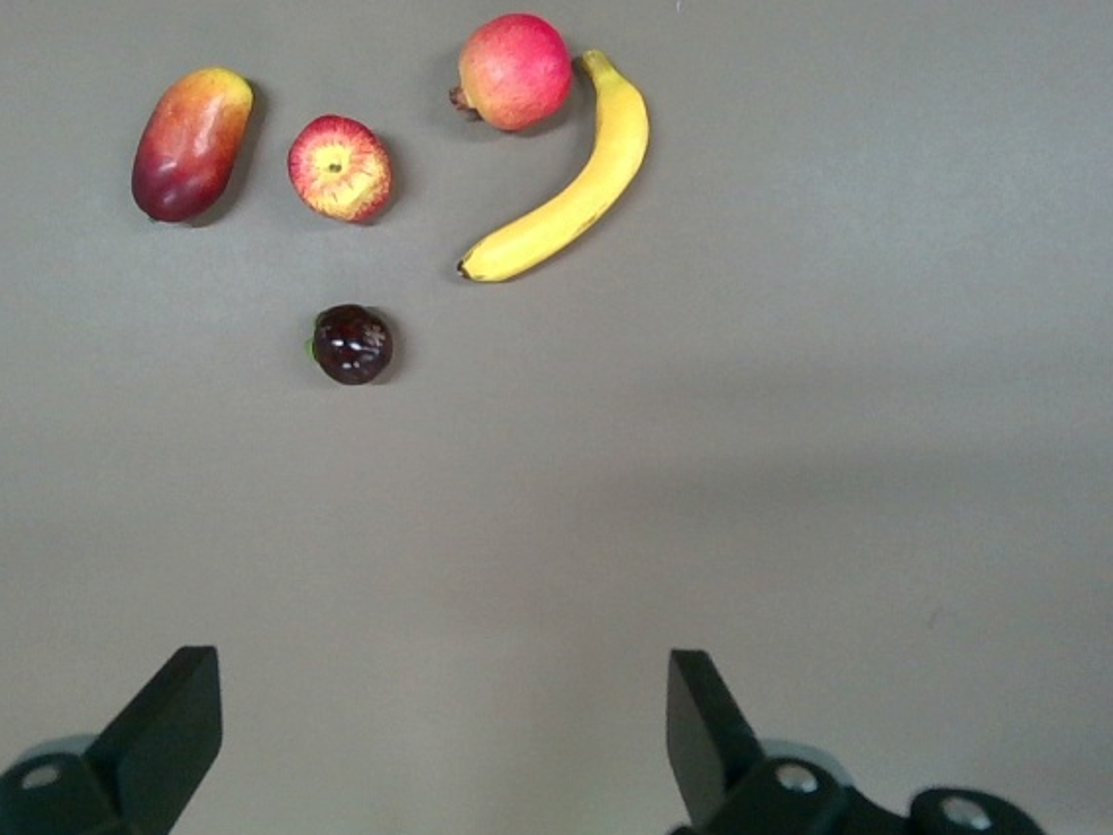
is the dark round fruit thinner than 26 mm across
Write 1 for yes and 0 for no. 0
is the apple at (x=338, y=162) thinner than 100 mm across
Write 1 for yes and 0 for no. 1
